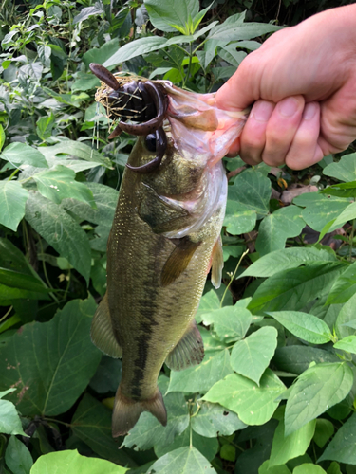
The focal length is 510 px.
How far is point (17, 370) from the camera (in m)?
0.677
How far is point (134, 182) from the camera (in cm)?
42.9
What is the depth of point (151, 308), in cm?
48.7
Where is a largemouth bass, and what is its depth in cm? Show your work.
Position in the image: (165, 251)
Endpoints: (122, 433), (196, 95)
Apparent size = √((196 - 122)² + (433 - 95)²) = 346 px
Physical size ≈ 30.6 cm
Depth = focal length × physical size / apparent size = 510 × 30.6 / 346 = 45.1 cm
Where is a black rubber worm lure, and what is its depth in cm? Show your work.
Position in the image: (136, 109)
Endpoints: (94, 63), (162, 156)
Apparent size = √((162 - 94)² + (156 - 63)²) = 115 px
Physical size ≈ 8.5 cm
Depth = focal length × physical size / apparent size = 510 × 8.5 / 115 = 37.7 cm
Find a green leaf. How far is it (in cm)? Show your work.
Position in the image: (287, 261)
Endpoints: (238, 277), (331, 250)
Apparent size = √((331 - 238)² + (277 - 250)²) = 97 px
Physical size ≈ 11.1 cm
Depth = focal length × physical size / apparent size = 510 × 11.1 / 97 = 58.4 cm
